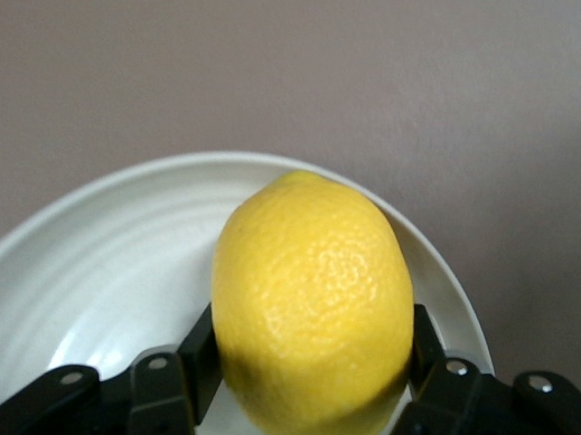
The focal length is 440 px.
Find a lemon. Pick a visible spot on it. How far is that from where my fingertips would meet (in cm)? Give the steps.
Where the fingertips would meet: pixel (317, 335), depth ≈ 16.4 cm
Lemon: pixel (312, 294), depth ≈ 11.5 cm
Ahead = object depth - fingertip depth = 11.5 - 16.4 = -4.9 cm
Right of the fingertips ≈ 0.2 cm
Down from the fingertips ≈ -3.0 cm
Distance = √(ahead² + right² + down²) = √((-4.9)² + 0.2² + (-3.0)²) = 5.7 cm
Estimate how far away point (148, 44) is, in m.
0.183
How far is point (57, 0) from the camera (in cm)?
17.8
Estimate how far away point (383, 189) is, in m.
0.192
